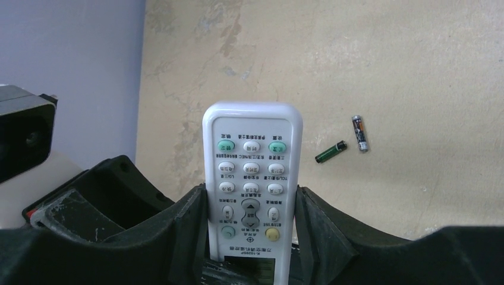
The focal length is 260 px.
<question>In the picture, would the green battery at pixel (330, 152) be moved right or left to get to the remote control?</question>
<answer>Left</answer>
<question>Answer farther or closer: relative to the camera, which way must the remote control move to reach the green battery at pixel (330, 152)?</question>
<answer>Farther</answer>
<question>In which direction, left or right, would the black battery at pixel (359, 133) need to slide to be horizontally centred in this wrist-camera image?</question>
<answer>Left</answer>
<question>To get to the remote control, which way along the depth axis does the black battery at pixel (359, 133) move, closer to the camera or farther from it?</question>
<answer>Closer</answer>
